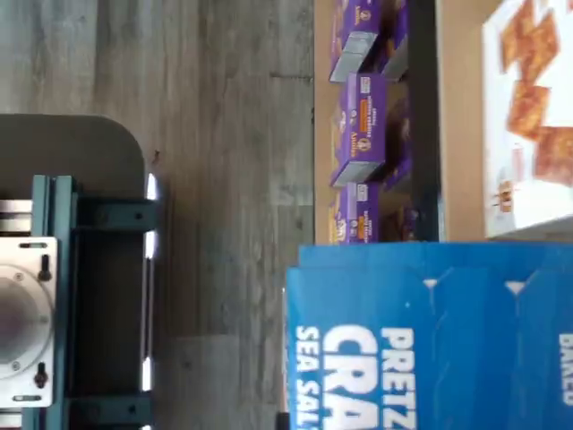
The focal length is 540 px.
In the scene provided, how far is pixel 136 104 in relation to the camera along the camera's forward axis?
1063mm

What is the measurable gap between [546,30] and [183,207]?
84.8 cm

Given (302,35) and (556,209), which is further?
(302,35)

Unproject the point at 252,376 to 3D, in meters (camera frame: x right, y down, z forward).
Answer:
(-0.077, 0.283, 1.008)

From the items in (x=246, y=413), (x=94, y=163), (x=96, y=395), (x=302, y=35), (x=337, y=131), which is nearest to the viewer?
(x=96, y=395)

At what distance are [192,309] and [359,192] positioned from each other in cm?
41.5

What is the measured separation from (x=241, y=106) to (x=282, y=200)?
0.21m

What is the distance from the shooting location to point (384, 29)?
38.03 inches

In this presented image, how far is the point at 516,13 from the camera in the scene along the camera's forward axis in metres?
0.30

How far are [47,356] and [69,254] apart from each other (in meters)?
0.12

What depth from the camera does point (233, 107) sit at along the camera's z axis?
1081 mm

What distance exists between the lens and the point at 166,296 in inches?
39.98

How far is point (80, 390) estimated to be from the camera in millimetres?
661

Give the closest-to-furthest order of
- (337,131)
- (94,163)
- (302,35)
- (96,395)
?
(96,395)
(94,163)
(337,131)
(302,35)

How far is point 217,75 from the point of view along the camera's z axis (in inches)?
42.80

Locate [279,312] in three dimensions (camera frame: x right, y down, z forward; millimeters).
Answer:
(-27, 167, 1030)

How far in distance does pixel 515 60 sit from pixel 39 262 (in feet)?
1.76

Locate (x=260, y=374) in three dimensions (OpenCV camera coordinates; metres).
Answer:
(-0.064, 0.278, 1.010)

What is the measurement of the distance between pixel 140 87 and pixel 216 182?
24.1 cm

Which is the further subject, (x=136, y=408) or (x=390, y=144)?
(x=390, y=144)

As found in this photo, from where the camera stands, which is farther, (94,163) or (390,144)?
(390,144)

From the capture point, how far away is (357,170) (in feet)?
2.81

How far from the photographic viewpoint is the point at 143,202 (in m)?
0.68
